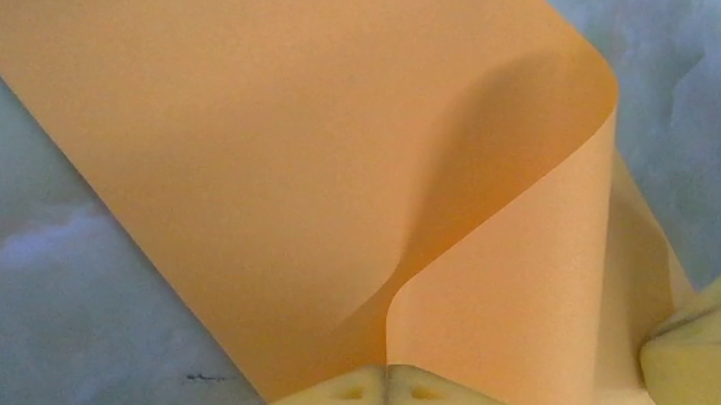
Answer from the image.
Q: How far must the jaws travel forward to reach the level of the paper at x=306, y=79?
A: I'd say 2.6 centimetres.
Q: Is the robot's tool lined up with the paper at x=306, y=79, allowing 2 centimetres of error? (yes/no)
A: no
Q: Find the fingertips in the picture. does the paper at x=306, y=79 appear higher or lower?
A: In the picture, the paper at x=306, y=79 appears higher than the fingertips.
